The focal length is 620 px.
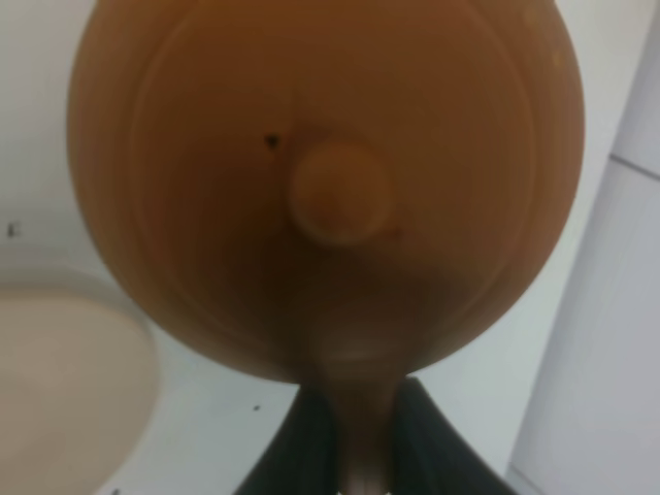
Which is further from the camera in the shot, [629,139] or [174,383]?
[629,139]

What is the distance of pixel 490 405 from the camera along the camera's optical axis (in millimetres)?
512

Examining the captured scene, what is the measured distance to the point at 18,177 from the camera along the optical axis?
0.163 m

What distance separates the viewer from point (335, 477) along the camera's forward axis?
105mm

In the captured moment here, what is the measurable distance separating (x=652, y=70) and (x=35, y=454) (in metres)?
0.378

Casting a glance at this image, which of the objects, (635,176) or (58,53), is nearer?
(58,53)

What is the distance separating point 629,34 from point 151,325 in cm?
28.6

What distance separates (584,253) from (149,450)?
0.359 m

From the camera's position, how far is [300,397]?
0.108m

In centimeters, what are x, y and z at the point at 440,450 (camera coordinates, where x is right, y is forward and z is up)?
(1.6, 8.8, -2.8)

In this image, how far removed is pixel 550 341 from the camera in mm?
552

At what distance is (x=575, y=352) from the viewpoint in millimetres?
536

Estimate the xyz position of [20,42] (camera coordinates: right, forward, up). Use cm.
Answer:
(-7.2, 14.7, 4.9)

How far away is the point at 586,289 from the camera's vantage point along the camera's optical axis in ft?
1.666

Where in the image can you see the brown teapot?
(330, 186)

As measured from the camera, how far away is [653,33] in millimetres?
350

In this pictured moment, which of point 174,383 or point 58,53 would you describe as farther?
point 174,383

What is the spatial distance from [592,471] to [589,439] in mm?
30
